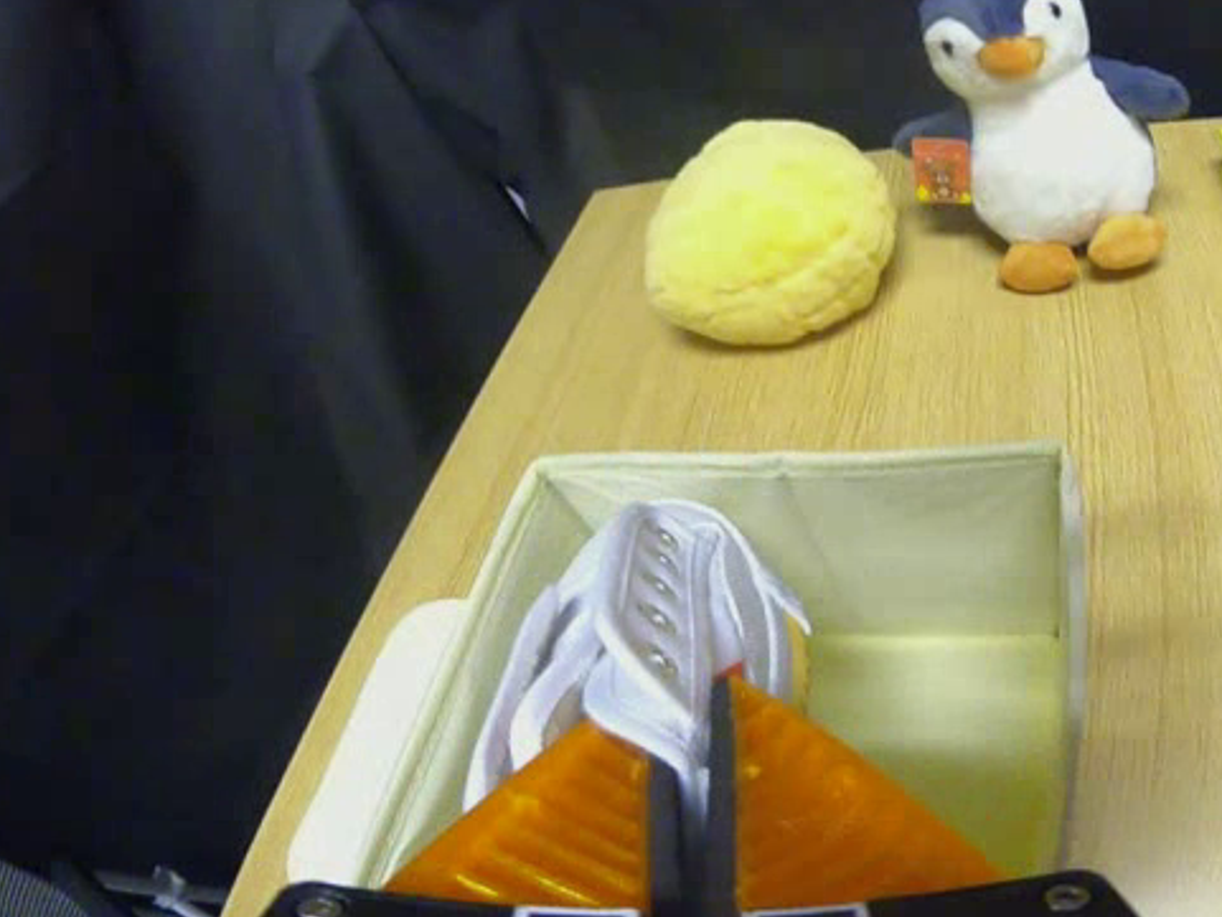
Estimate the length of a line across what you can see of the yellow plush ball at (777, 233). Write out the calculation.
True size ≈ 15.1 cm
Edges: (646, 233), (898, 233)
Apparent size = 898 − 646 = 252 px
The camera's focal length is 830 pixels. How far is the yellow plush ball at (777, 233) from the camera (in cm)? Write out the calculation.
Distance = focal length × true size / apparent size = 830 × 15.1 / 252 = 49.7 cm
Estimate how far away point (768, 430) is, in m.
0.493
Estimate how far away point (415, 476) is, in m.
1.002
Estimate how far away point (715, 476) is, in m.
0.268
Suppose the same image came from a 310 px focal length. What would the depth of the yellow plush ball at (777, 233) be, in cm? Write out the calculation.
Distance = focal length × true size / apparent size = 310 × 15.1 / 252 = 18.6 cm
